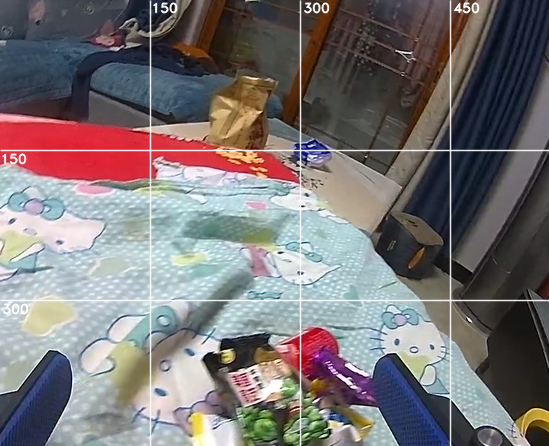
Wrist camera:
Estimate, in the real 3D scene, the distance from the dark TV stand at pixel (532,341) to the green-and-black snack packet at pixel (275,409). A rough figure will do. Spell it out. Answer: One thousand two hundred nineteen millimetres
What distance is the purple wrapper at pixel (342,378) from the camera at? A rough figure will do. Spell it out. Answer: One hundred ninety-seven millimetres
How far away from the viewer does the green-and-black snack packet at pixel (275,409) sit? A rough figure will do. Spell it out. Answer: One hundred seventy-eight millimetres
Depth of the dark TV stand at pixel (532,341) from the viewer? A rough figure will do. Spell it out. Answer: Nine hundred eighty-seven millimetres
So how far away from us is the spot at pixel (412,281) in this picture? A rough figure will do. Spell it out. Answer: One thousand eight hundred eighty-nine millimetres
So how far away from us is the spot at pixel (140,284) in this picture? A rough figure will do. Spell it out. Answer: Two hundred fifty millimetres
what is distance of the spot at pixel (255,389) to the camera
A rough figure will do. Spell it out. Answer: One hundred eighty-two millimetres
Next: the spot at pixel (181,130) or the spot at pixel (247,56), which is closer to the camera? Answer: The spot at pixel (181,130)
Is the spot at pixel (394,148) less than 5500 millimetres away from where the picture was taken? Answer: Yep
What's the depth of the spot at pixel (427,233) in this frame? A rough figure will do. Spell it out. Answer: One thousand nine hundred millimetres
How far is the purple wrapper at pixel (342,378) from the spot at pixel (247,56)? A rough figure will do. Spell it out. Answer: Two thousand seven hundred thirty-nine millimetres
